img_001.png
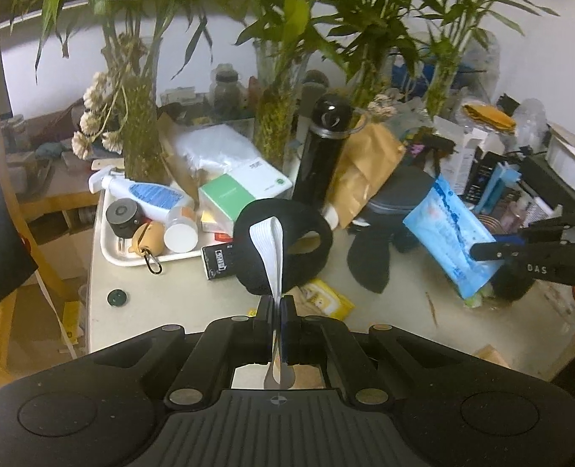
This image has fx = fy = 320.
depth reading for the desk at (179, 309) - 422 millimetres
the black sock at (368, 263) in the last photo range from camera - 505 millimetres
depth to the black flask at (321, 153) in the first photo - 479 millimetres
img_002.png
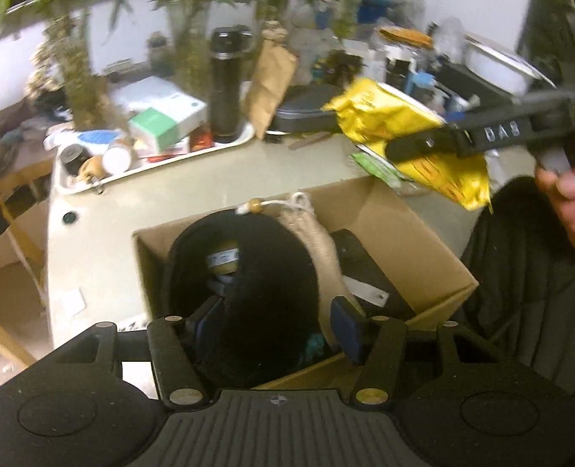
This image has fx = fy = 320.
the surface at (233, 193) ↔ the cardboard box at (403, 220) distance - 319 millimetres
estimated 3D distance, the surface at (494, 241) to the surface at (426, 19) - 1426 millimetres
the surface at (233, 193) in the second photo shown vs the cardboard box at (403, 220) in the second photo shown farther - the surface at (233, 193) in the second photo shown
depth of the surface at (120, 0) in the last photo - 449 millimetres
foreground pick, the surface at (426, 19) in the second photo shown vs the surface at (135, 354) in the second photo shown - the surface at (135, 354) in the second photo shown
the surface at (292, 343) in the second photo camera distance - 214 millimetres
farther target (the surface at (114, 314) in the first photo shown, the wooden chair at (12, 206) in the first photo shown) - the wooden chair at (12, 206) in the first photo shown
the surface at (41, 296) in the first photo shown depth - 806 millimetres
